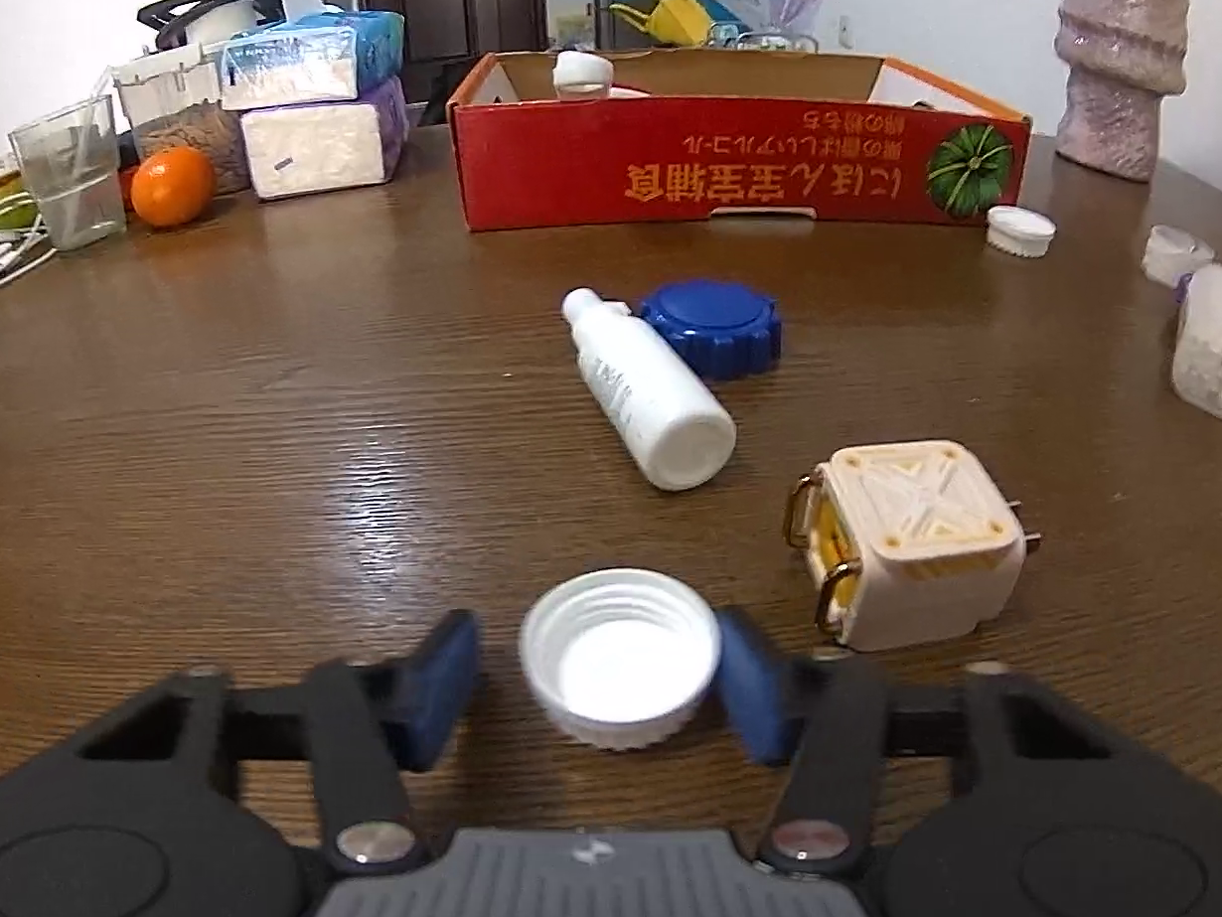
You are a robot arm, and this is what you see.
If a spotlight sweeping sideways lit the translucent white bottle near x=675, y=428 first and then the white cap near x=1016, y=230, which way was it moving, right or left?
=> right
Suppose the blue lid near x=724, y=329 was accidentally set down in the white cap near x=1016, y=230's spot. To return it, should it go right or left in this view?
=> left
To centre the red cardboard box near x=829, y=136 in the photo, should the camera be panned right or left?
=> right
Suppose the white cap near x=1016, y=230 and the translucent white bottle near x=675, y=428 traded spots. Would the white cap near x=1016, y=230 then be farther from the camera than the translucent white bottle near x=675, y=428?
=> no
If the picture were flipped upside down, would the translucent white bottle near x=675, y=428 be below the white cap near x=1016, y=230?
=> no
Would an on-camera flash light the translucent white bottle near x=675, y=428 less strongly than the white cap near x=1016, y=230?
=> no
